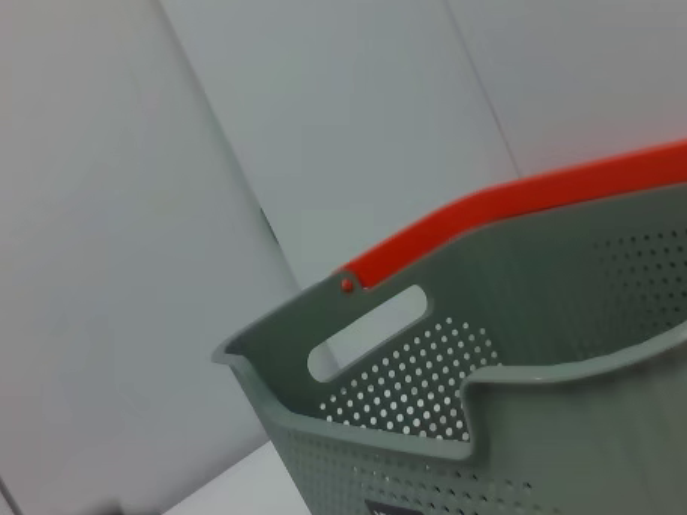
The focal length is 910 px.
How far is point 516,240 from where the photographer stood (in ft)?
2.220

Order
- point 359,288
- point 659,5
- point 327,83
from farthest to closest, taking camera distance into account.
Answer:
point 327,83 → point 359,288 → point 659,5

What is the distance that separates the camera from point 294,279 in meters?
1.036

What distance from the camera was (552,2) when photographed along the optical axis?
0.616 meters

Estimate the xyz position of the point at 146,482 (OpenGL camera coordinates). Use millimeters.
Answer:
(-207, -238, -956)

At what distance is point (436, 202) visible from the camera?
79.3 cm

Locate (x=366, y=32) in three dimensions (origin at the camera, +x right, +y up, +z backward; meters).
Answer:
(0.019, 0.189, -0.769)

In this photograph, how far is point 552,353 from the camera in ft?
2.286

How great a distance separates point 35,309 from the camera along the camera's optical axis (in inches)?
35.96

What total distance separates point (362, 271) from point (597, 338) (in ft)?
0.572

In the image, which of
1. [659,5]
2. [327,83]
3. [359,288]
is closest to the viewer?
[659,5]

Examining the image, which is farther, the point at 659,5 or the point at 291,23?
the point at 291,23

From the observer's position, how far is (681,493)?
0.317 metres

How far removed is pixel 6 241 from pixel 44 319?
8.7 cm

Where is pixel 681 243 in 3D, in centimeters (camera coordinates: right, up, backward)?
(20.9, 0.9, -57.6)

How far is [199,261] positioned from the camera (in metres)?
0.990

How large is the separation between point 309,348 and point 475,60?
251 millimetres

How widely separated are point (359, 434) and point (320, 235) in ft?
1.730

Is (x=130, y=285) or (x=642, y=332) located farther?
(x=130, y=285)

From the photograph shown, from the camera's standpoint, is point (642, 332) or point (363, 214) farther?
point (363, 214)

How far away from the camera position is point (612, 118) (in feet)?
2.022

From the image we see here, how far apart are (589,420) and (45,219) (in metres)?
0.725

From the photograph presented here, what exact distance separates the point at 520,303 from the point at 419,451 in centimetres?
32.0
